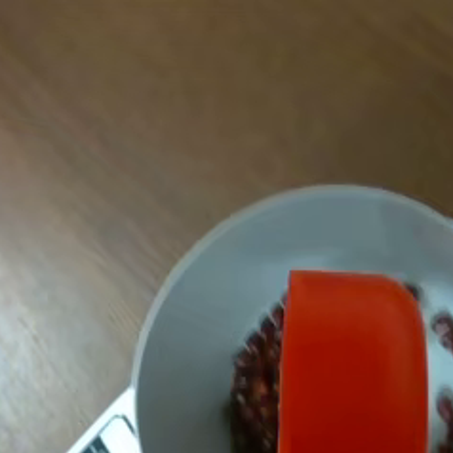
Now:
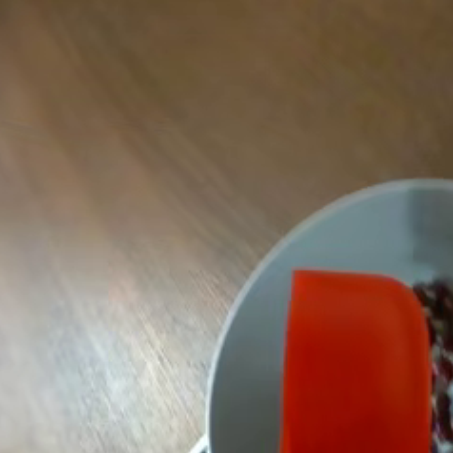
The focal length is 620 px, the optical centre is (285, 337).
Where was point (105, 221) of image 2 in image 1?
out of view
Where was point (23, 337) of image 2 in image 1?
out of view
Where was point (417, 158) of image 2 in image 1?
[312, 152]
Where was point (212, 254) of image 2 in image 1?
[93, 231]
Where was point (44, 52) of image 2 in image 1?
out of view
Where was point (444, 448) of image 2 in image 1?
hidden
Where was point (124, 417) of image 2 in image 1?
out of view
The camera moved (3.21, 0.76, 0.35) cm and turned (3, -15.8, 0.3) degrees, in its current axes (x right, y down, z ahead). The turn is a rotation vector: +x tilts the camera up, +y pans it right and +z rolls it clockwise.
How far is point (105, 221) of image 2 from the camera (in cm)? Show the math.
Same point in image 1: out of view, so can't triangulate
Depth by eye ≈ 41.1 cm
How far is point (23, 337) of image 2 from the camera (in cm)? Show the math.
Same point in image 1: out of view, so can't triangulate
Depth by eye ≈ 44.0 cm
